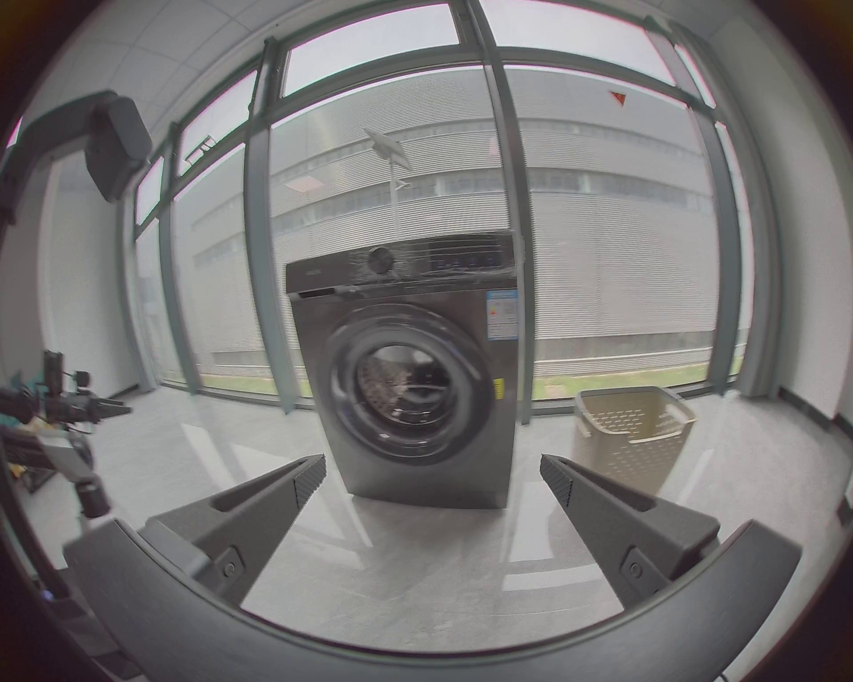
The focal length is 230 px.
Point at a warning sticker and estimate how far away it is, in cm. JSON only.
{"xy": [502, 304], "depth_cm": 48.1}
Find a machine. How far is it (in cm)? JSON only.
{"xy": [407, 330], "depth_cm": 53.4}
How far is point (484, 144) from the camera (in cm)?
91.1
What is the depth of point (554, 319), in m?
1.03
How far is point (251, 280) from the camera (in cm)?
115.4
